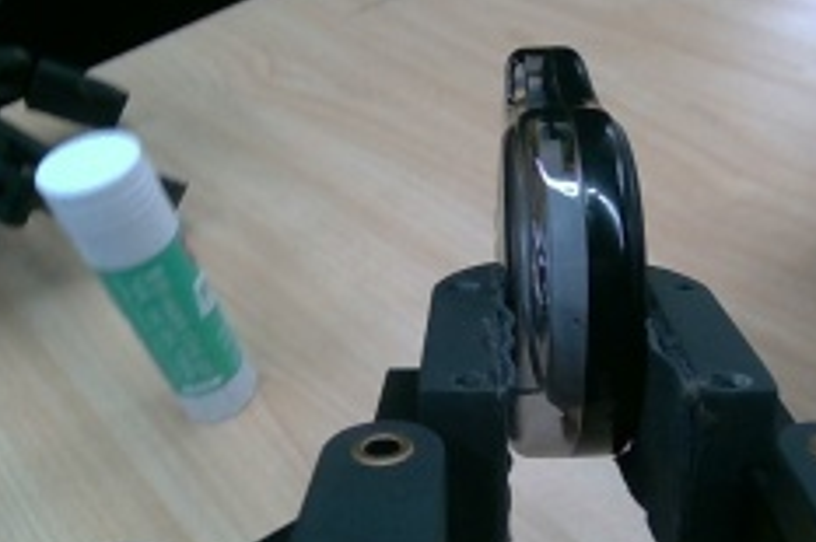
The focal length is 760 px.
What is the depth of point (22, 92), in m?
0.338
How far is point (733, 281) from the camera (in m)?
0.270
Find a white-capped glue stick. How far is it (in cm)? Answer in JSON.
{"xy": [99, 187], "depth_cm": 18.0}
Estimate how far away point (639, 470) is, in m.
0.090
